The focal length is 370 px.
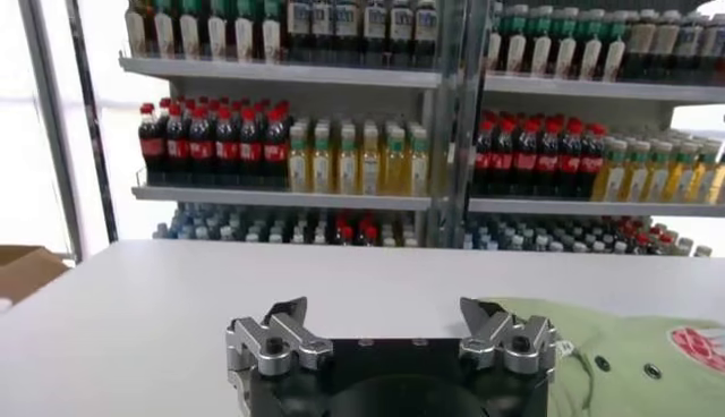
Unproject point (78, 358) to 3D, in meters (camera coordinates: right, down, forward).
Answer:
(-0.270, 0.137, 0.352)

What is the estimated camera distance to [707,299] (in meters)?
0.516

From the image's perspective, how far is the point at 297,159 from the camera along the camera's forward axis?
109.8 centimetres

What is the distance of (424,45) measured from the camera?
1056mm

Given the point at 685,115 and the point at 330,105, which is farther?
the point at 685,115

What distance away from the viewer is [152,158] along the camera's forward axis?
1.086 m

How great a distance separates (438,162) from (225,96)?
80.3 cm

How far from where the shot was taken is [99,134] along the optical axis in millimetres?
966

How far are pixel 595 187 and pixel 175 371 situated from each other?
126.5cm

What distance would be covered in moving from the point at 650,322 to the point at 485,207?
2.390 ft

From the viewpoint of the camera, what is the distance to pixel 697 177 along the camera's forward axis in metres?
1.162

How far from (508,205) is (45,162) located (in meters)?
2.025

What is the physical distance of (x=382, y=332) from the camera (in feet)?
1.361

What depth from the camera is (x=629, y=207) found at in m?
1.160

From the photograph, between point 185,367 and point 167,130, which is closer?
point 185,367

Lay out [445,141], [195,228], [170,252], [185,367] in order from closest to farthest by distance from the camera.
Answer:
1. [185,367]
2. [170,252]
3. [445,141]
4. [195,228]

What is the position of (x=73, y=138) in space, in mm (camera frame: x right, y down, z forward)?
(-1326, -346, 1695)

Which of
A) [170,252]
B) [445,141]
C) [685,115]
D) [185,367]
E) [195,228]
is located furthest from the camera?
[685,115]

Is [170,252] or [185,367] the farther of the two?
[170,252]

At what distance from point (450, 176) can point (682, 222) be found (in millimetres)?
1481

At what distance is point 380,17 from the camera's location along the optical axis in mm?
1018

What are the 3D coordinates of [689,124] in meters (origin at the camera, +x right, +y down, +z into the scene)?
(1.356, -0.374, 1.537)

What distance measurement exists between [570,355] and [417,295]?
0.183 metres
